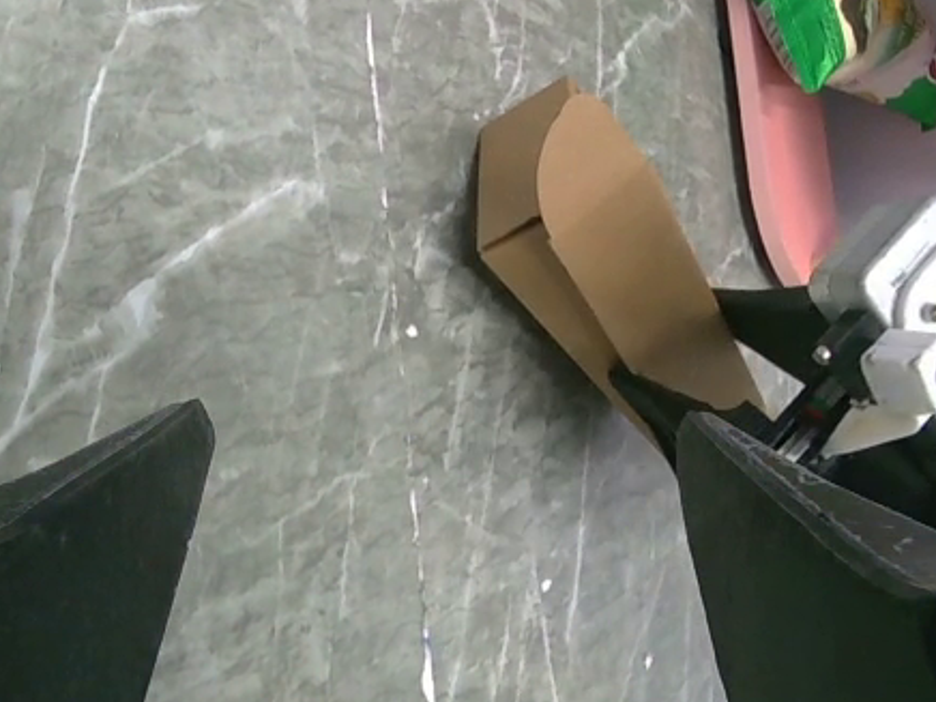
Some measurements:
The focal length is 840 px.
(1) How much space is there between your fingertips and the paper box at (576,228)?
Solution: Approx. 0.201 meters
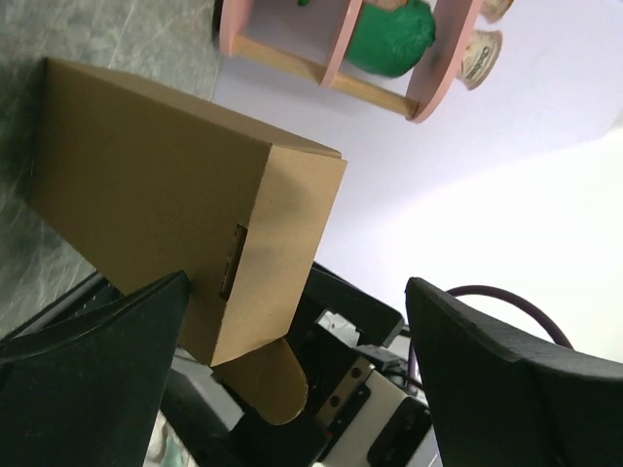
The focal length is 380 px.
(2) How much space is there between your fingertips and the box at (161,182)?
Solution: Approx. 0.069 meters
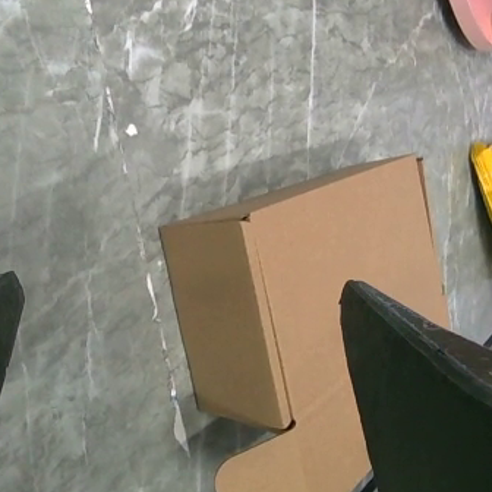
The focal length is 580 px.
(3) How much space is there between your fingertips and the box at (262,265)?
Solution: Approx. 0.092 meters
